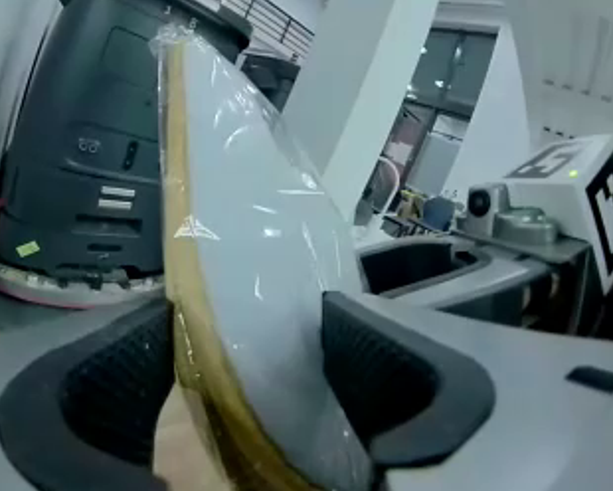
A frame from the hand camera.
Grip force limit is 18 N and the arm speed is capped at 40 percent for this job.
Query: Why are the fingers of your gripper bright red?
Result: The gripper's fingers are not red; they are black.
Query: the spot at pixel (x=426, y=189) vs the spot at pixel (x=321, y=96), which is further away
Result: spot at pixel (x=426, y=189)
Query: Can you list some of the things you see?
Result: Plastic-wrapped item, gripper fingers, dark machine, pale pillar, railing
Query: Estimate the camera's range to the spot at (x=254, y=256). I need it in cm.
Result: 10.3
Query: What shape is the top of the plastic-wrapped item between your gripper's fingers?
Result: Narrow and pointed
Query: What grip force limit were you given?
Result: 18 N
